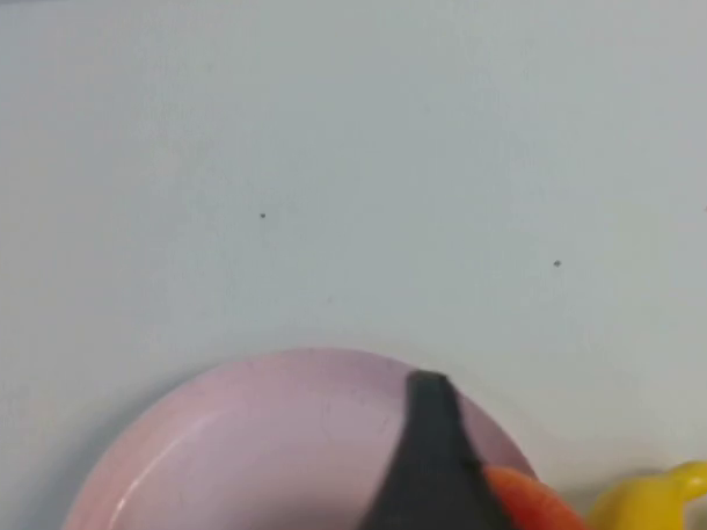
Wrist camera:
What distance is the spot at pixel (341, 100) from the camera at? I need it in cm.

About 47 centimeters from the camera.

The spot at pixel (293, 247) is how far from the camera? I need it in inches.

I'd estimate 15 inches.

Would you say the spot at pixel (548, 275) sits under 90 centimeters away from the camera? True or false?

True

